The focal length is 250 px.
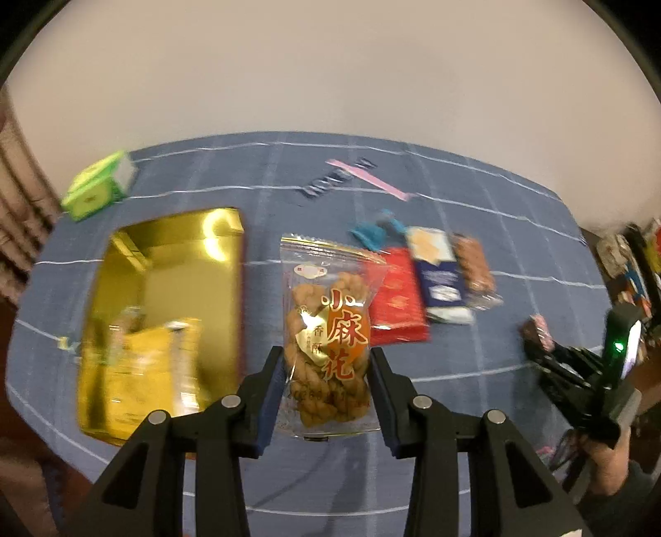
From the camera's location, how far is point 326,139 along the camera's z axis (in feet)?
1.318

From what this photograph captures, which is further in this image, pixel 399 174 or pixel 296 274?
pixel 399 174

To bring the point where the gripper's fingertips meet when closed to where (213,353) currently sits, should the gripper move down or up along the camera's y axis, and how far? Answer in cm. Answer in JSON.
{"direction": "down", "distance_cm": 3.0}

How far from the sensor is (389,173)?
362 millimetres

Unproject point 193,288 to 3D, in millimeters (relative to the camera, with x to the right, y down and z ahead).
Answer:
(-142, 4, 249)

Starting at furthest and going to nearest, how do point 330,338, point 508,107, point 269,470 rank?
1. point 508,107
2. point 269,470
3. point 330,338

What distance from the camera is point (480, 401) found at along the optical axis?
8.11 inches

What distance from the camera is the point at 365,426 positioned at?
0.363 feet

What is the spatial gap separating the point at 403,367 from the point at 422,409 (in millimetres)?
164

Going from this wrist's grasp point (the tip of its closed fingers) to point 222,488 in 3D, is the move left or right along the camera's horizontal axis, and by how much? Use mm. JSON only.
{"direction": "left", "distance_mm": 24}

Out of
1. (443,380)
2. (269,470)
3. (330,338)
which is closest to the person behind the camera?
(330,338)

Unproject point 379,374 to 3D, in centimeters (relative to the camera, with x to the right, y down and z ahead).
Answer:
(2.1, 3.5, 9.3)

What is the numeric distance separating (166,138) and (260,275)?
0.424 meters

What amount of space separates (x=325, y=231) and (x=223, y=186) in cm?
17.2

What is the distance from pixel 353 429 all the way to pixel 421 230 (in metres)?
0.245

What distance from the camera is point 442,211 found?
0.331 meters

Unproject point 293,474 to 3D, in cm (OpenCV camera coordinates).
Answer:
(-2.7, 16.1, 17.1)

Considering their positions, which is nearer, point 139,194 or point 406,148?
point 139,194

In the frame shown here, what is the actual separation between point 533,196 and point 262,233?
0.562 metres

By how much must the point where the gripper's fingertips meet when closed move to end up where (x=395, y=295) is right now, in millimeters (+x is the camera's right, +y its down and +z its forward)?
(69, -24, 114)

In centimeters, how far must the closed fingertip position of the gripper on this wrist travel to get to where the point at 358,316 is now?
3.3

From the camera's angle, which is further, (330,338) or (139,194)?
(139,194)

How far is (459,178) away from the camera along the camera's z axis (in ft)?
1.242

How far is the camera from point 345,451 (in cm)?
18.5

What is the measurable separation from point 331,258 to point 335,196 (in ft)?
0.739

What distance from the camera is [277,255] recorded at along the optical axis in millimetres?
276

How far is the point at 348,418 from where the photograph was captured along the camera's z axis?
10.6 centimetres
